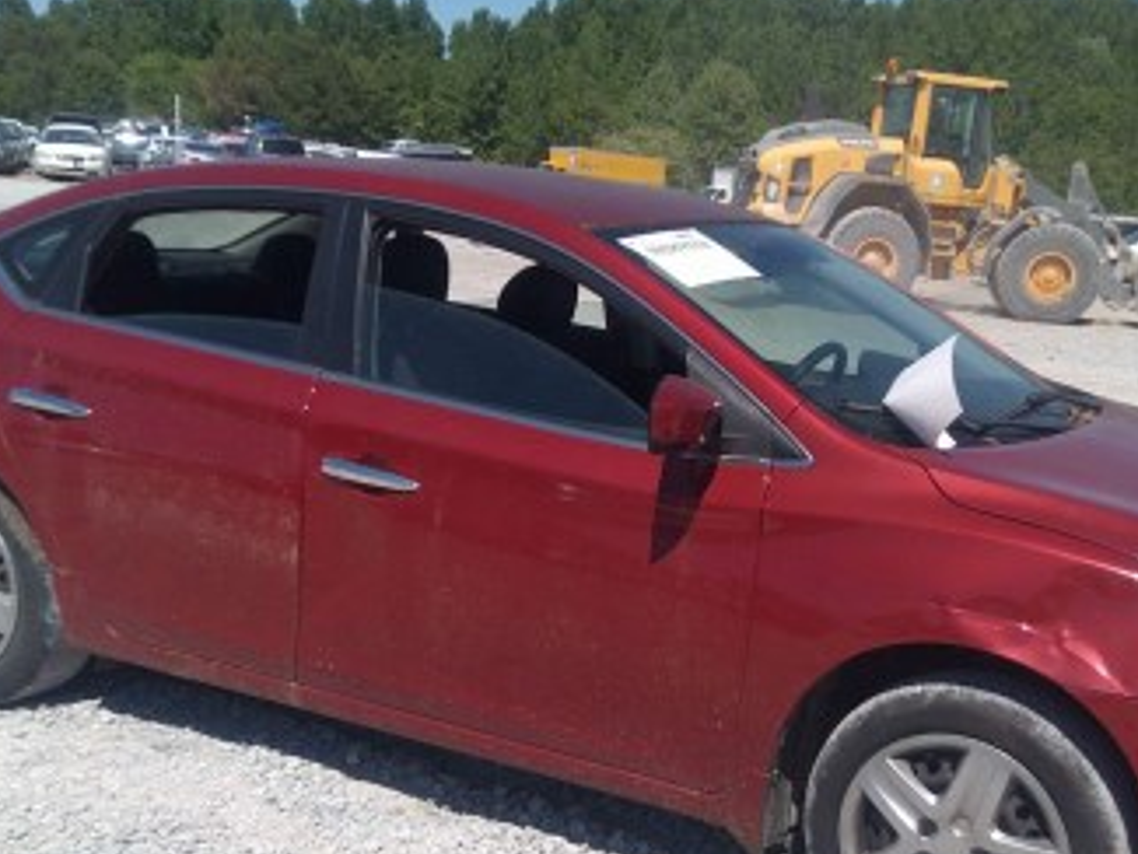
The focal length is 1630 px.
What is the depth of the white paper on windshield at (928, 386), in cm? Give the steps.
Opposite edges: (949, 336), (949, 450)
Real size ≈ 27.1 cm
Size in pixels = 450 - 336 = 114 px
Depth = focal length × real size / size in pixels = 1630 × 27.1 / 114 = 387.5 cm
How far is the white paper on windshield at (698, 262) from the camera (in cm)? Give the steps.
Opposite edges: (618, 238), (761, 278)
Real size ≈ 38.5 cm
Size in pixels = √((761 - 618)² + (278 - 238)²) = 148 px
Depth = focal length × real size / size in pixels = 1630 × 38.5 / 148 = 424.0 cm
